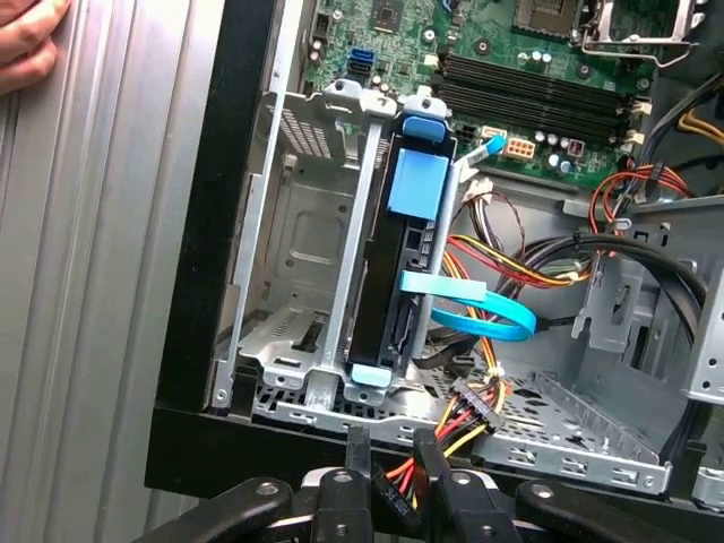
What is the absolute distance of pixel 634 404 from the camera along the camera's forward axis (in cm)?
27.1

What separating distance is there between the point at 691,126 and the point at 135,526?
1.668ft

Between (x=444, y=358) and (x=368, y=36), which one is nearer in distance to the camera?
(x=444, y=358)

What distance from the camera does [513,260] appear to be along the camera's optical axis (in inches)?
10.51

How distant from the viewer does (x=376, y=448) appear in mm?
177

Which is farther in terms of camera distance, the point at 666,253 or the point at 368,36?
the point at 368,36

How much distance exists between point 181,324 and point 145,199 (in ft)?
0.70

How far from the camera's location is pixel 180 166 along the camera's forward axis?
1.119 feet

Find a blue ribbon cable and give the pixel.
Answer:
(481, 317)

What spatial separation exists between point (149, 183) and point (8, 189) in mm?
109

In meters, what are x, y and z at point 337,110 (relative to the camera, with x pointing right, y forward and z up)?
(-0.011, 0.196, 0.073)

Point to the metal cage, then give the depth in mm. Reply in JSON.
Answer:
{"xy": [296, 244], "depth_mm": 340}

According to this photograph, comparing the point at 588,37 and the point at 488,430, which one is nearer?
the point at 488,430

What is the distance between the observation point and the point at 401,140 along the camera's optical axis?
186 mm

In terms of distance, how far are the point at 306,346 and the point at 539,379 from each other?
0.19 meters

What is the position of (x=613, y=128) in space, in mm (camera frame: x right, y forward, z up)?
(178, 314, 106)

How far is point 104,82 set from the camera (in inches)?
13.20

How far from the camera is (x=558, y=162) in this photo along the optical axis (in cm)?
31.7

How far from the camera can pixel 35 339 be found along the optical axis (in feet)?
1.15
